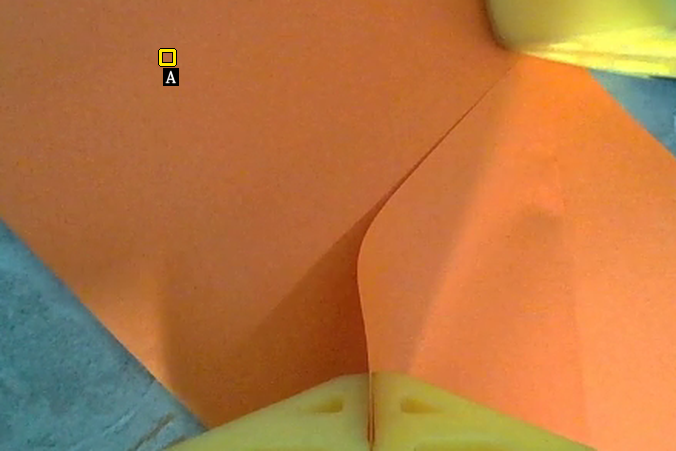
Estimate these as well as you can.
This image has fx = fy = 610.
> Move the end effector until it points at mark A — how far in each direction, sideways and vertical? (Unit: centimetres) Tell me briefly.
It needs 3.1 cm left and 4.8 cm up.
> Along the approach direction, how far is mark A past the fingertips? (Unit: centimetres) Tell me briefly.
Estimated 2.4 cm.
